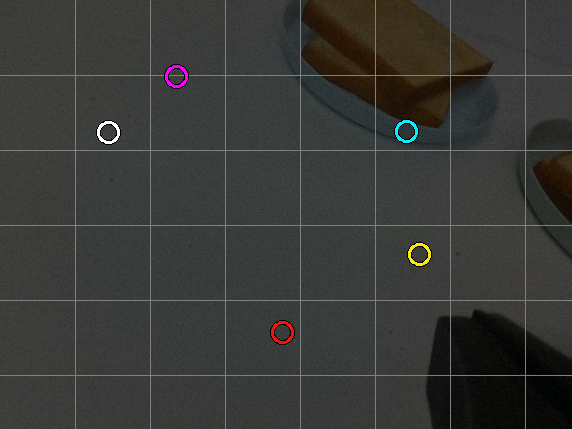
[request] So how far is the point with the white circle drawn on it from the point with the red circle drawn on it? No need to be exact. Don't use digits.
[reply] one hundred fifty-five millimetres
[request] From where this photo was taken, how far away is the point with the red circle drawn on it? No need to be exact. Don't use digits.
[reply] two hundred fifty-seven millimetres
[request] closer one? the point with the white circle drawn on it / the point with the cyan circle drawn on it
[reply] the point with the white circle drawn on it
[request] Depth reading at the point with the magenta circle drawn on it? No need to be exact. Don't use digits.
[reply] three hundred seventy-two millimetres
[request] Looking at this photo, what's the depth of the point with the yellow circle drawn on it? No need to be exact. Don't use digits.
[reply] three hundred thirty-two millimetres
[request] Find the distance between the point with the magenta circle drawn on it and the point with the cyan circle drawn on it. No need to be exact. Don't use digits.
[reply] one hundred sixty-six millimetres
